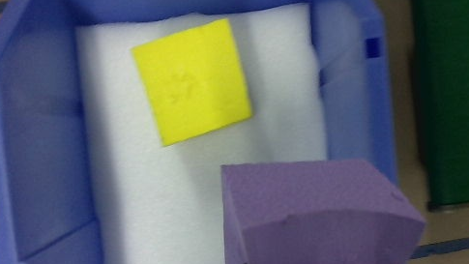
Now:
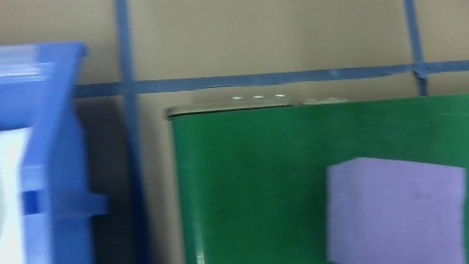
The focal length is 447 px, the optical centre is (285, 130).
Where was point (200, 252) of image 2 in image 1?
[439, 112]
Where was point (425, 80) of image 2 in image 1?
out of view
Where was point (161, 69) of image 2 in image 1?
out of view
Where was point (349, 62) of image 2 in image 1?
out of view
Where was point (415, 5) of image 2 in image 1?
out of view
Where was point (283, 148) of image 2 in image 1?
out of view
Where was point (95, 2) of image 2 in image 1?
out of view
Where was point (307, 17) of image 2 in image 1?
out of view
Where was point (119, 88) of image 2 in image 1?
out of view
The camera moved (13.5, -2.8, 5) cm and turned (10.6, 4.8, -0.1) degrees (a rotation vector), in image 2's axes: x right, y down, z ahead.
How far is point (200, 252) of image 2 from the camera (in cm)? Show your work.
Same point in image 1: (439, 112)
Lens distortion: small
Corrected for the turn = (439, 112) rotated by (-10.6, -4.8, 0.1) degrees = (399, 195)
Shift in x = 399 - 200 = 199 px
Pixels from centre = 399 - 285 = 114 px
Depth = (focal length · move right - pixels from centre · move ahead) / shift = (447 · 13.5 - 114 · 5) / 199 = (6034.5 - 570) / 199 = 5464.5 / 199 = 27.5 cm
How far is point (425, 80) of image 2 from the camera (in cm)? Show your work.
Same point in image 1: out of view, so can't triangulate
Estimated depth ≈ 38.6 cm
